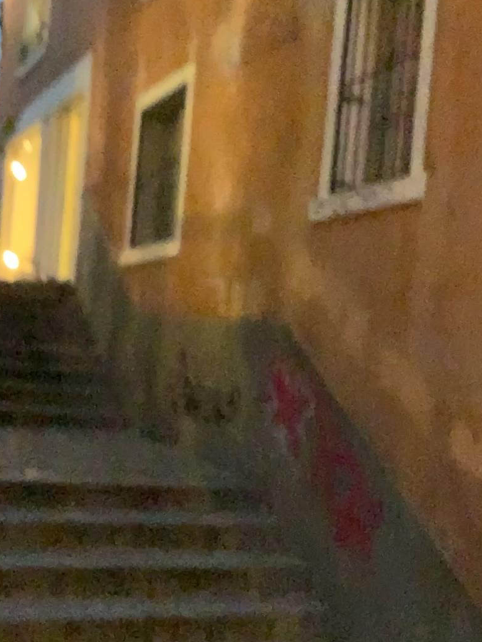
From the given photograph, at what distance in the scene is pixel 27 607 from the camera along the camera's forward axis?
4.43m

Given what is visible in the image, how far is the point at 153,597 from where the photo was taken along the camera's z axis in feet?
15.6

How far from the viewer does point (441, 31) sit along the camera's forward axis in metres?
4.76

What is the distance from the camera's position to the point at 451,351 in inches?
175

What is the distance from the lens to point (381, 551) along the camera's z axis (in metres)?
4.72

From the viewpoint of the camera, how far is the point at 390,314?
4902 millimetres

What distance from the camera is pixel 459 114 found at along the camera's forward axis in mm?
4556

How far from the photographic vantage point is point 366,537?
15.9 ft
